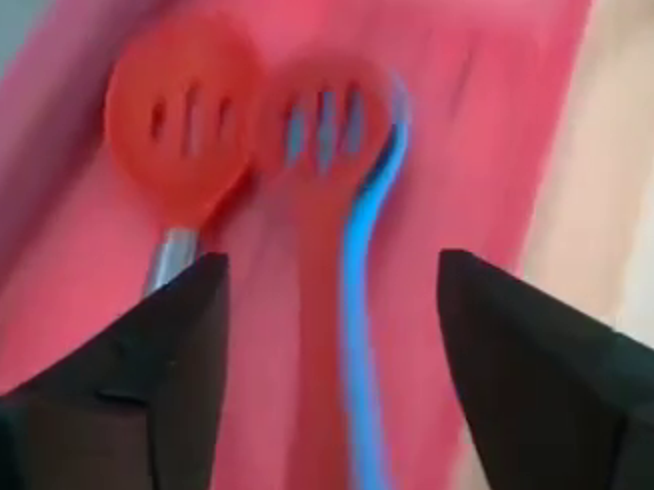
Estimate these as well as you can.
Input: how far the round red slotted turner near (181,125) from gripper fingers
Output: Approximately 6.9 inches.
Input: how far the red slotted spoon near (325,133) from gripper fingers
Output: Approximately 5.2 inches.
